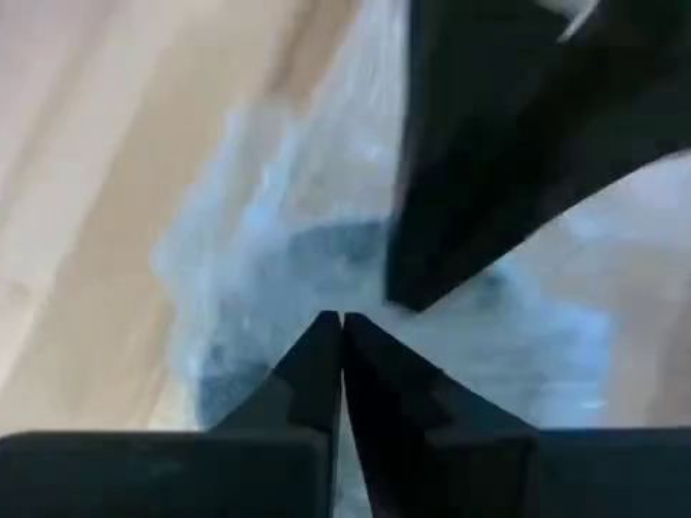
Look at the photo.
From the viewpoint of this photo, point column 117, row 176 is 8.0 inches away.
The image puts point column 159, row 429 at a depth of 7.6 inches.
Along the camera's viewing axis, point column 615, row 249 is 8.4 inches out.
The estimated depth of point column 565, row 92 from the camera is 2.9 inches.
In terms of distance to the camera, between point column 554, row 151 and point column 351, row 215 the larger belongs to point column 351, row 215.
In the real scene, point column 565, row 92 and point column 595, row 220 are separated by 6.4 inches, point to point.
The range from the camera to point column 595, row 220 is 8.5 inches.
